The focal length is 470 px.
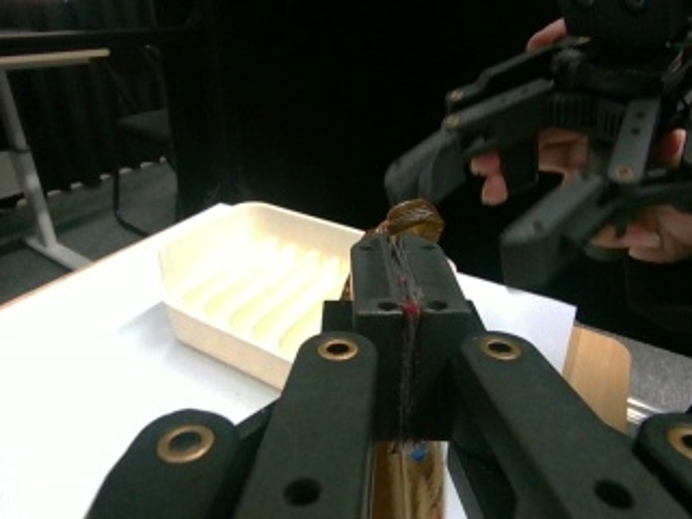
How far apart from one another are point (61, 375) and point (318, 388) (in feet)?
1.33

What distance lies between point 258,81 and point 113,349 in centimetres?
96.6

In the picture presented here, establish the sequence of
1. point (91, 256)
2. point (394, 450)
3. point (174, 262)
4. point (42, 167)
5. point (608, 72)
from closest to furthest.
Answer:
point (394, 450) → point (608, 72) → point (174, 262) → point (91, 256) → point (42, 167)

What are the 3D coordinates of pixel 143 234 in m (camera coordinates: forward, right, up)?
(1.766, -0.764, 0.094)

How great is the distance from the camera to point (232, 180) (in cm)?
139.7

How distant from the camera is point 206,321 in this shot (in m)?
0.38

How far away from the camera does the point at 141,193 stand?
210.1 cm

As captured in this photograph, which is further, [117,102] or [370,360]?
[117,102]

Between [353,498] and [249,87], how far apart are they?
1.31 metres

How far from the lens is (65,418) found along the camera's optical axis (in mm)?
349

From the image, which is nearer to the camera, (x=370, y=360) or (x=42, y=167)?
(x=370, y=360)

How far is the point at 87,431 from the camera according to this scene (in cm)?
34.0

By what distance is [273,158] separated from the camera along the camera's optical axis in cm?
129.0

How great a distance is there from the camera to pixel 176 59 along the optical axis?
1.27 m

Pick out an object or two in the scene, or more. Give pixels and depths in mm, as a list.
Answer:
- foil (414, 217): 137 mm

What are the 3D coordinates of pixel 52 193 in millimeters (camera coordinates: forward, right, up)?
(2024, -1275, 287)

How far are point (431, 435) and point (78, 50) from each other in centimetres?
129.8

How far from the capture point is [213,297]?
39.3cm
